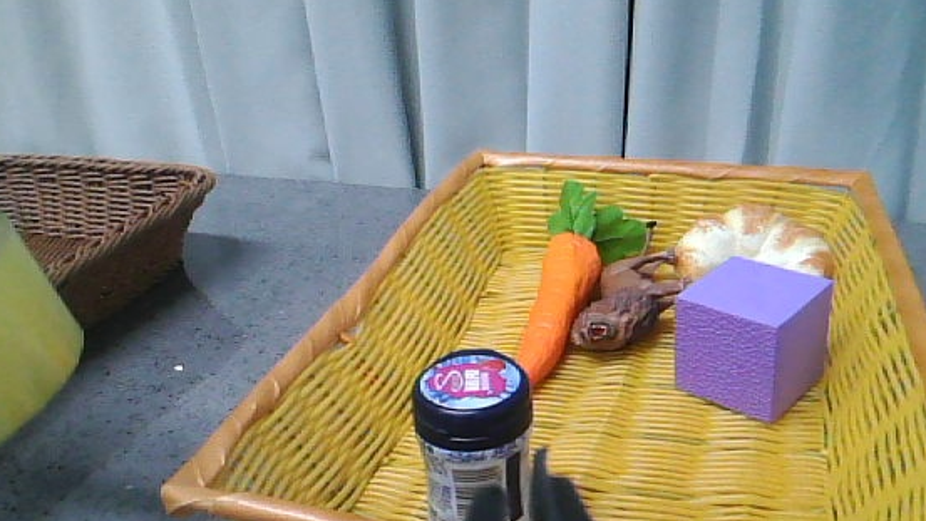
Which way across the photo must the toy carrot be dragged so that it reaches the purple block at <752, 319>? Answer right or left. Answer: right
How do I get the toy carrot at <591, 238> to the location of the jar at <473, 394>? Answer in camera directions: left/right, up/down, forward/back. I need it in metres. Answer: 0.070 to the left; 0.085 down; 0.244 back
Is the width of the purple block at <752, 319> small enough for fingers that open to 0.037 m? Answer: no
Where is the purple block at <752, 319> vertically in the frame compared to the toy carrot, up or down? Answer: down
